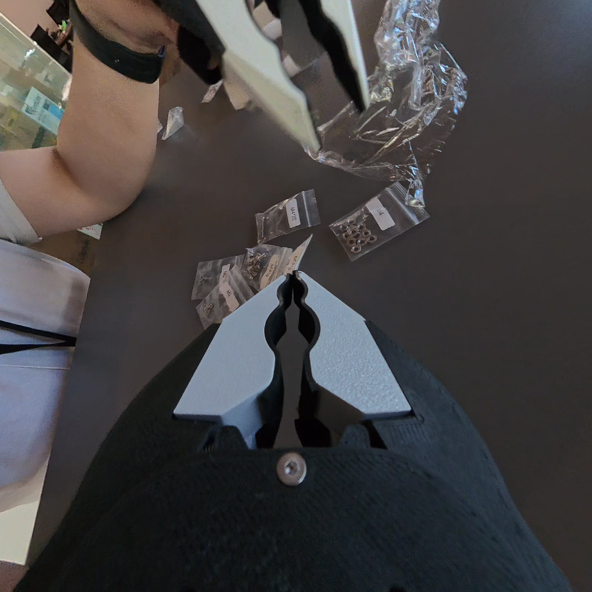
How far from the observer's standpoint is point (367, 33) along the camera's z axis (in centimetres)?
25.7

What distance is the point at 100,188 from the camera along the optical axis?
326mm

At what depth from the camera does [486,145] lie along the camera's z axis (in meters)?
0.169

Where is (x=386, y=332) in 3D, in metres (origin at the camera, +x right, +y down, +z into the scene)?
(0.058, 0.023, 0.160)

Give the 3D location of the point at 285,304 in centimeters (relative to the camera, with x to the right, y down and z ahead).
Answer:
(-0.5, 0.4, 12.4)

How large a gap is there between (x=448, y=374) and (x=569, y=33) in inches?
9.64

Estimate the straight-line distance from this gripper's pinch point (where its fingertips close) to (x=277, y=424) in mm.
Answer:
104

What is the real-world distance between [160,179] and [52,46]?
711.4 cm

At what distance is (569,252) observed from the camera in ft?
0.434

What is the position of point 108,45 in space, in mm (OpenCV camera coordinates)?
(-146, -196, 194)

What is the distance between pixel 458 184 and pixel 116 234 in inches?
16.79

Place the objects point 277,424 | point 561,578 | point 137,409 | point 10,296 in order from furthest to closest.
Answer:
1. point 10,296
2. point 277,424
3. point 137,409
4. point 561,578

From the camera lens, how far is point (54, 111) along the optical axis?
2510 mm

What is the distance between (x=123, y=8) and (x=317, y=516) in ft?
0.899

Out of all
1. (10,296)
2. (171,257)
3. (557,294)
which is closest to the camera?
(557,294)

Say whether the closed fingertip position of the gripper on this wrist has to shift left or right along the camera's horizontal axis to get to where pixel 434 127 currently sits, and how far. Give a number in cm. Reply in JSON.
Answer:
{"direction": "right", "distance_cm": 10.6}

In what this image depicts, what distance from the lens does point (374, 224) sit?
18.7cm

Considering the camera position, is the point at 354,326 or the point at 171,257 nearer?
the point at 354,326

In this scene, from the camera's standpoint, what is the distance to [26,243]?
34.8cm

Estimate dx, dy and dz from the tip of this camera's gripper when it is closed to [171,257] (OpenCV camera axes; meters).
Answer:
(-0.143, -0.032, 0.135)

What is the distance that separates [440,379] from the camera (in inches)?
5.50

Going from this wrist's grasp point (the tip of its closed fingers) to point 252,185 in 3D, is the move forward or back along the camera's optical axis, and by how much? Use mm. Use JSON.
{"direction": "forward", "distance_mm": 111}

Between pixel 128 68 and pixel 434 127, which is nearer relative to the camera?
pixel 434 127

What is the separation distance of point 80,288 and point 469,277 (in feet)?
1.638

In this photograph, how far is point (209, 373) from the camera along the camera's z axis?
7.5cm

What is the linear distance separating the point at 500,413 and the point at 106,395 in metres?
0.335

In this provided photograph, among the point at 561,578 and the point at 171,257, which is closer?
the point at 561,578
